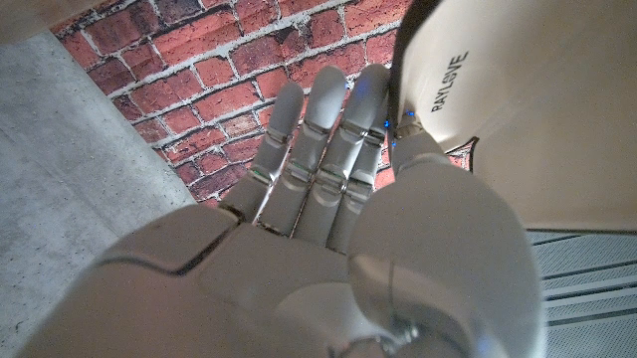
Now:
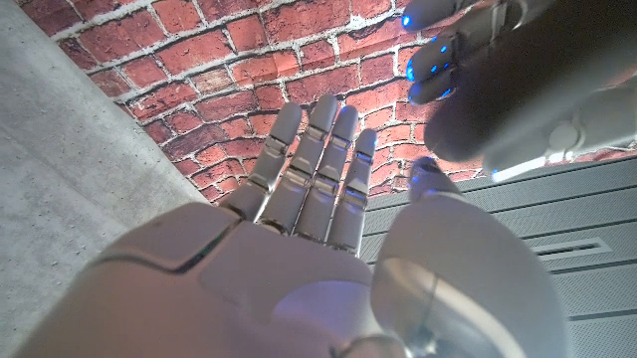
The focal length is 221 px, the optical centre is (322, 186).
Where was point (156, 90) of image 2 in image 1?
[190, 136]
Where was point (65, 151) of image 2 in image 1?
[104, 192]
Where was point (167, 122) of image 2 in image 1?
[197, 164]
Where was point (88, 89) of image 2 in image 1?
[129, 138]
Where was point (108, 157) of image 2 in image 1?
[141, 197]
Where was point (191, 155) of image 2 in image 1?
[215, 194]
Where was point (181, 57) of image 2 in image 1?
[214, 106]
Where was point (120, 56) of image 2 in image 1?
[163, 107]
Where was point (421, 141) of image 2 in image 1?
hidden
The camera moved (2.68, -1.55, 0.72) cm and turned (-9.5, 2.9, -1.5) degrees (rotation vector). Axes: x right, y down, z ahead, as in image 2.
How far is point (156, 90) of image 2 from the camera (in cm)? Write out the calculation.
Match in image 1: (190, 136)
Lens distortion: small, but non-square pixels can throw off triangulation
Depth by eye ≈ 57.8 cm
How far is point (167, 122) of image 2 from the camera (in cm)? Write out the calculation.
Match in image 1: (197, 164)
Lens distortion: small
Without the rotation = (197, 164) rotated by (9.5, -2.9, 1.5) degrees = (178, 121)
Parallax in x = 178 - 167 = 11 px
Pixels from centre = 178 - 322 = -144 px
Depth = (focal length * move right - pixels from centre * move ahead) / parallax = (221 * 2.68 - (-144) * 0.72) / 11 = (592.28 - (-103.68)) / 11 = 695.96 / 11 = 63.3 cm
